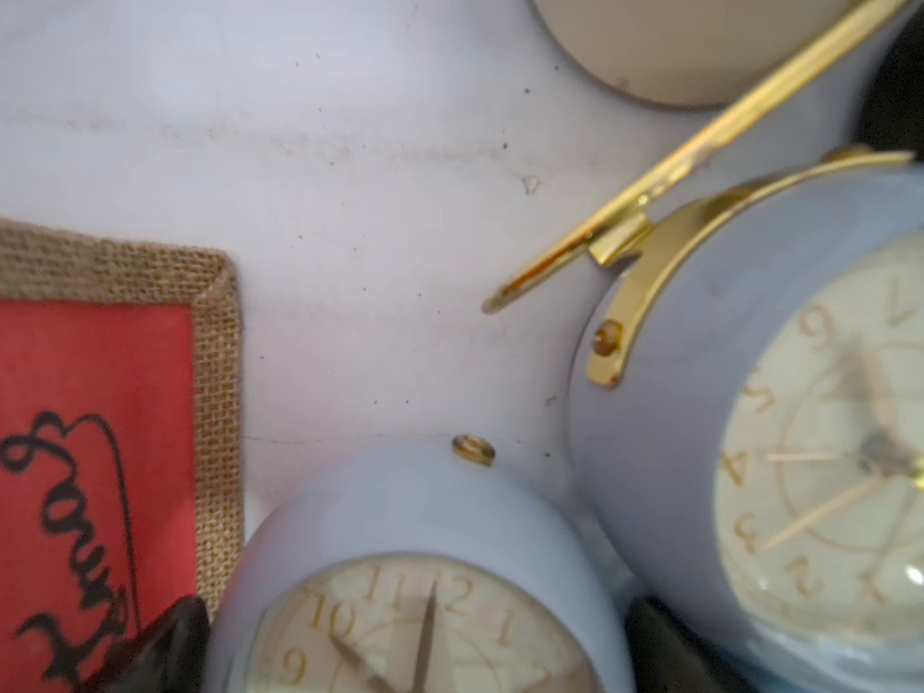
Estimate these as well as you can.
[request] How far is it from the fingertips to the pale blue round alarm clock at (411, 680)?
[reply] It's 1.5 cm.
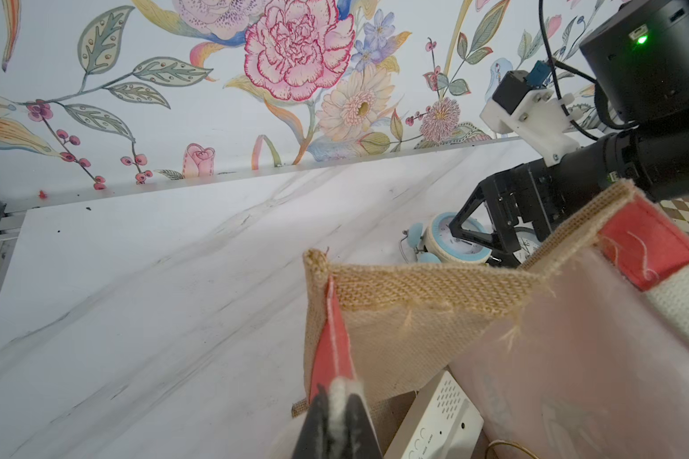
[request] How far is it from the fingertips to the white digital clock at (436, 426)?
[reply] It's 19.7 cm.
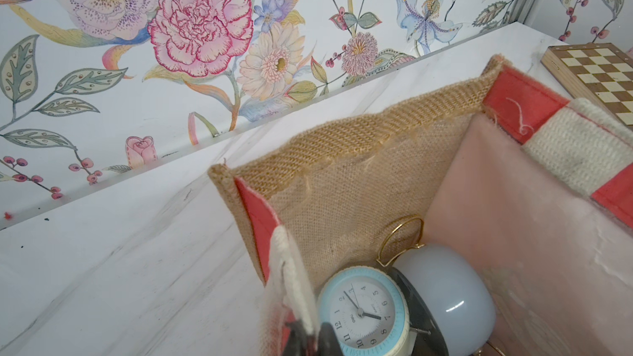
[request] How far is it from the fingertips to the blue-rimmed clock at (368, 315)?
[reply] It's 16.6 cm.
